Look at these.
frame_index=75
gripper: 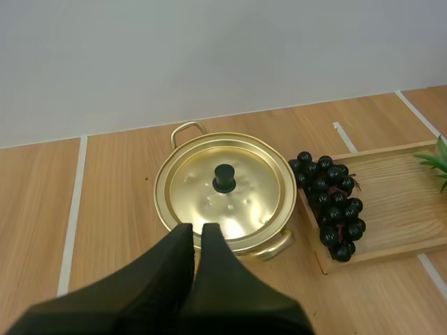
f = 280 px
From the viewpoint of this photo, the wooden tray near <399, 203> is 39 centimeters away.
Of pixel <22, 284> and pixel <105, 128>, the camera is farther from pixel <105, 128>.
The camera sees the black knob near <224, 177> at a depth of 31 centimeters.
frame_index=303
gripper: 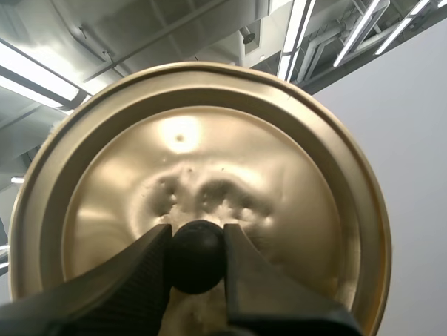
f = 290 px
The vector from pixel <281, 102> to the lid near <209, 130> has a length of 4 centimeters.
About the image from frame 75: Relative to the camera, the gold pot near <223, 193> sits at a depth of 32 centimeters.
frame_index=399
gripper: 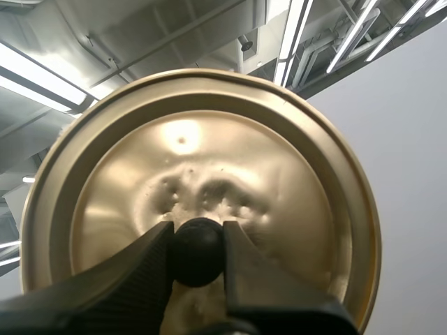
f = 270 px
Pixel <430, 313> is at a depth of 45 centimeters.
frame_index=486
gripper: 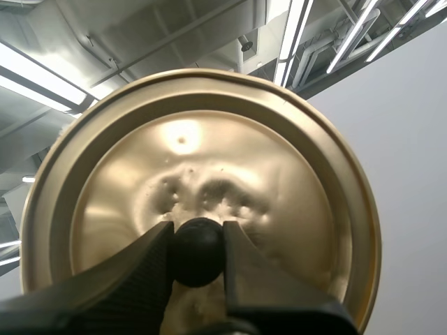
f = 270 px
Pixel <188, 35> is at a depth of 211 centimeters.
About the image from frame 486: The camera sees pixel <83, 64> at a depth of 202 centimeters.
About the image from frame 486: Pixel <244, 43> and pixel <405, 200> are 275 centimeters apart.
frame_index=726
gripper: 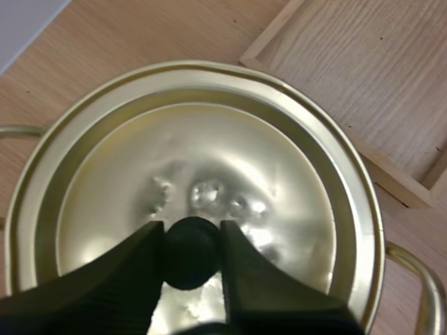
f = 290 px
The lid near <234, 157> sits 14 centimeters from the camera.
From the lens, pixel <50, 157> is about 13 centimeters away.
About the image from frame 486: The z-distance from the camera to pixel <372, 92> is 58 centimeters.
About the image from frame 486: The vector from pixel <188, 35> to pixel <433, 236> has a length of 211 centimeters.
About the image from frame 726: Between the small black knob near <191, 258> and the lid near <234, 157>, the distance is 5 centimeters.
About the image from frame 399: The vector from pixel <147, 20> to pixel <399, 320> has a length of 211 centimeters.
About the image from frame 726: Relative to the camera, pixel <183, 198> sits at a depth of 14 centimeters.
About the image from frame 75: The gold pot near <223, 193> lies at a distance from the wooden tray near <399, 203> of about 26 centimeters.
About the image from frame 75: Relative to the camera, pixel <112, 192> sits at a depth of 42 centimeters.
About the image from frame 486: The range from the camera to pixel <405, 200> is 51 centimeters.
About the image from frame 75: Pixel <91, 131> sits 48 centimeters from the camera.
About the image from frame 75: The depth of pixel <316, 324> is 30 centimeters.
